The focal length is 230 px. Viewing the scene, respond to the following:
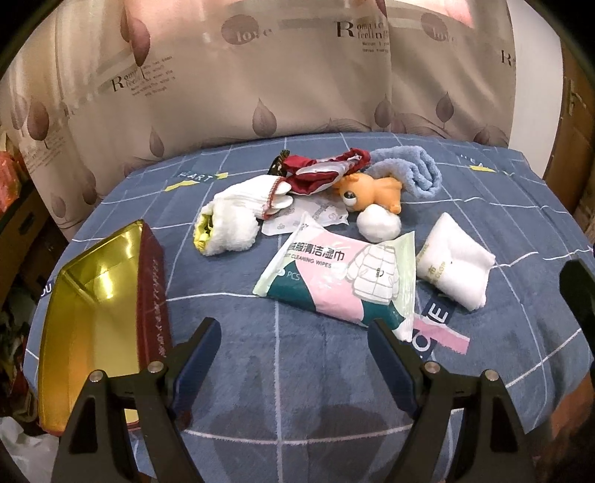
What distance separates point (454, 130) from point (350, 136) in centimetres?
31.3

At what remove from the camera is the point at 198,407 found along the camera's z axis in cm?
13.6

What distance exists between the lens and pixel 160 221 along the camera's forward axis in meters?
0.317

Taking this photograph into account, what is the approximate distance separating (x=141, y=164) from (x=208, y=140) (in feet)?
0.756

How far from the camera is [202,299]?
0.684 feet

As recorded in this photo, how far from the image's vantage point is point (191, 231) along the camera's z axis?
0.938 ft

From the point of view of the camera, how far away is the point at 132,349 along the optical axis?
6.82 inches

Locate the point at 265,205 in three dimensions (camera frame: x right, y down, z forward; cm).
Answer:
(-3.2, -5.8, 25.4)

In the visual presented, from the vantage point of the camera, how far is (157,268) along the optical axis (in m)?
0.223

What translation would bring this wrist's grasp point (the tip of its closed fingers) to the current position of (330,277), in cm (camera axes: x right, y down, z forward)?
(2.8, -1.8, 4.1)

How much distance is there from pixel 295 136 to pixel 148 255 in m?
0.403

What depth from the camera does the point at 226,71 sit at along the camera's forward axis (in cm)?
33.7

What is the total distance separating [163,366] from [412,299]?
0.567 feet

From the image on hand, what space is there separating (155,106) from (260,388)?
0.575 metres

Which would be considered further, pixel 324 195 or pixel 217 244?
pixel 324 195

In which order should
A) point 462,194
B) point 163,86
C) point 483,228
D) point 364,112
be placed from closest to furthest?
point 483,228 < point 462,194 < point 163,86 < point 364,112

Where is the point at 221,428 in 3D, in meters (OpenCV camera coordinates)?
(-0.052, 0.124, 0.125)

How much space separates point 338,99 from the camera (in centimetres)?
40.9

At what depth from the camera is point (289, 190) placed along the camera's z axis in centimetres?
26.8

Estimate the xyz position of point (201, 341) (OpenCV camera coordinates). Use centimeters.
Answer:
(-3.9, 3.6, 8.7)

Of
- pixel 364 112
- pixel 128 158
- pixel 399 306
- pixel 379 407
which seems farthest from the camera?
pixel 128 158

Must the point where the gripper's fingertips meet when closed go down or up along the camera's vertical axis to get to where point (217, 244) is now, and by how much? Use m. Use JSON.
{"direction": "up", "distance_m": 0.047}

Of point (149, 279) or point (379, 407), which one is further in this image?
point (149, 279)

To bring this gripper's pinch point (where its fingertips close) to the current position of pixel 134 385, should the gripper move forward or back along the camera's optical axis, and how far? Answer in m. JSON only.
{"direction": "back", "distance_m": 0.075}

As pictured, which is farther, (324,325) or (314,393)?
(324,325)

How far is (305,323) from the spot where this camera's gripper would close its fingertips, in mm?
55

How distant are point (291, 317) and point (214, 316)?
0.232 feet
